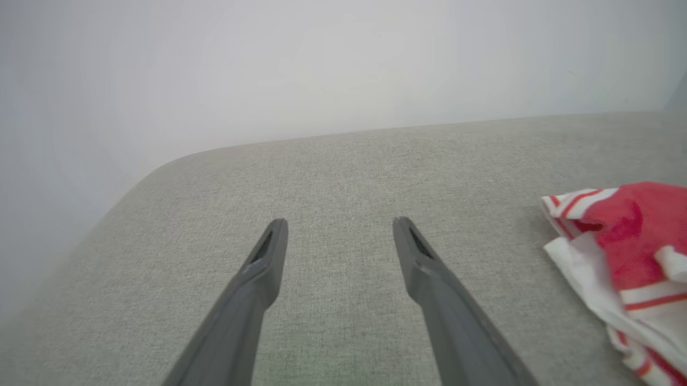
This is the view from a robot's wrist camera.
[request] Along the viewing direction, how far away is the pale wall at (268, 65) (mm)? Roughly is fine. Number only.
[reply] 491
[request] Less than 730 millimetres from the camera: is that where the spot at (236, 43) is? True or false?
[reply] True
[request] Between the spot at (475, 84) and the pale wall at (268, 65), how far is it (mm)? Roughly is fine. Number only.
[reply] 402
[request] In this photo, does the spot at (442, 224) lie less than 100 millimetres from the point the shot was taken from? True or false?
[reply] False
[request] Give me the depth of the spot at (377, 346). Give it in mm. Roughly is fine. Number only.
[reply] 153
[request] How far away from the viewer does the spot at (301, 29) sit (mm)? Roughly is fine. Number only.
[reply] 457
